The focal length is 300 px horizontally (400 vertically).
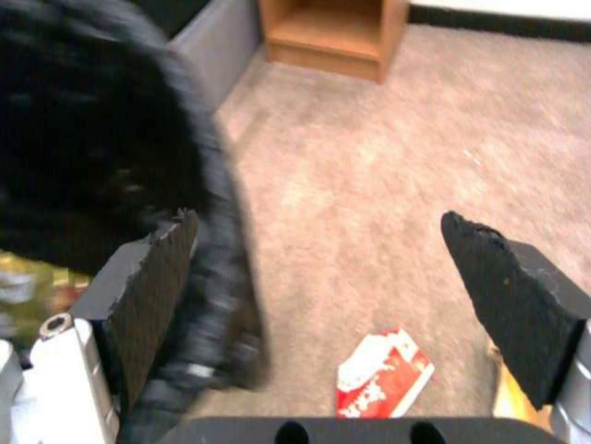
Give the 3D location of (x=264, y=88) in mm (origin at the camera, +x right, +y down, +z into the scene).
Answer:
(-103, -317, 937)

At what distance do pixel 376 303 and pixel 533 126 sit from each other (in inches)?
21.55

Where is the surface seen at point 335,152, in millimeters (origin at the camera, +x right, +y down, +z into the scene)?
(95, -133, 750)

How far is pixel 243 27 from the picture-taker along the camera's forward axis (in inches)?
38.30

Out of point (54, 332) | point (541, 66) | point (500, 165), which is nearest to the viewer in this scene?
point (54, 332)

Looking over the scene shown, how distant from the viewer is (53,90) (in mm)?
251

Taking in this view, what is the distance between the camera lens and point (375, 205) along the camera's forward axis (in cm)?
64.8

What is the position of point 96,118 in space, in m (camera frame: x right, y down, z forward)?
(-0.181, -0.071, 0.267)

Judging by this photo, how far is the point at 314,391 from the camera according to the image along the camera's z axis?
1.542ft

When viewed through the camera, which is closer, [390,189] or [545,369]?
[545,369]

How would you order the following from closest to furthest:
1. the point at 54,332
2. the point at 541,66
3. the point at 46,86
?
1. the point at 54,332
2. the point at 46,86
3. the point at 541,66

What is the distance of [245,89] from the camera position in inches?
37.37

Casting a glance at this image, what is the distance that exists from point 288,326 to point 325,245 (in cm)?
14.9

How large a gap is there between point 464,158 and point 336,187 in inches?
11.90

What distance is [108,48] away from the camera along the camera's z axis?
231 millimetres

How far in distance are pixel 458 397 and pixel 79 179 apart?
0.53 metres

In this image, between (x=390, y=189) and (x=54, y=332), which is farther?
(x=390, y=189)

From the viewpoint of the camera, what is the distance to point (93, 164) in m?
0.29

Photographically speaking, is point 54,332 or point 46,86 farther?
point 46,86

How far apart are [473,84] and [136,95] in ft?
2.90

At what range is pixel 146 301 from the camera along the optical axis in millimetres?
87

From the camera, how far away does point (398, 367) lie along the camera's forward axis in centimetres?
46.1

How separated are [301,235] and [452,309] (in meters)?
0.30
